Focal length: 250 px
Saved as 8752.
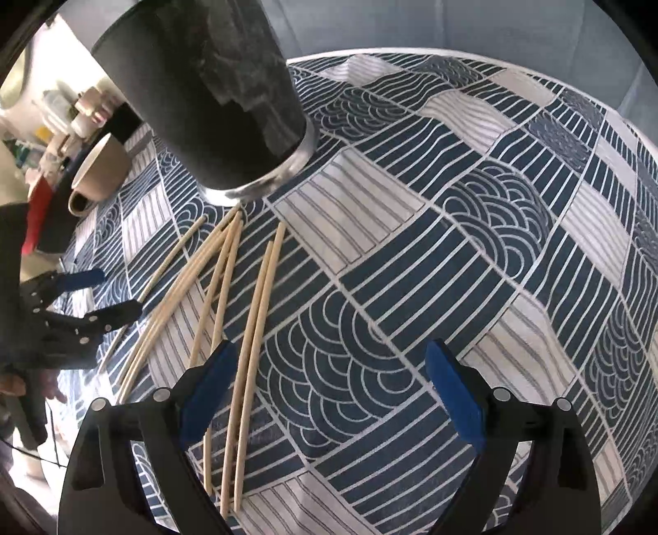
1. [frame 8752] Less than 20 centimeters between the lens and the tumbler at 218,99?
yes
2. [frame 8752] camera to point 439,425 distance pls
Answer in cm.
10.0
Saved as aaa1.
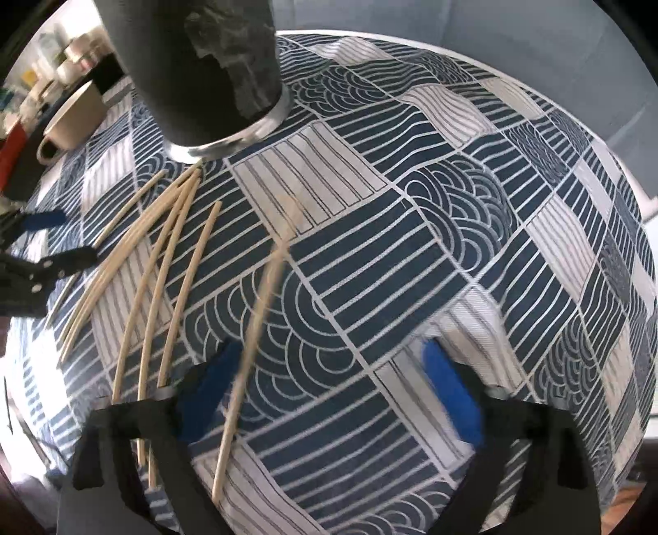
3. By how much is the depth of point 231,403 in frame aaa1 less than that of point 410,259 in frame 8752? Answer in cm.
2.6
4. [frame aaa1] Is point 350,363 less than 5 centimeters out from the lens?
no
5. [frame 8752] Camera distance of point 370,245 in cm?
14.3
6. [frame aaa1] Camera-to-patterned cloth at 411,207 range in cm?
13.9
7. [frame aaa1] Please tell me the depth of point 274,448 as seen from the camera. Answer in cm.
10.2
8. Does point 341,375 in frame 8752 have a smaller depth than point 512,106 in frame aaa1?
yes
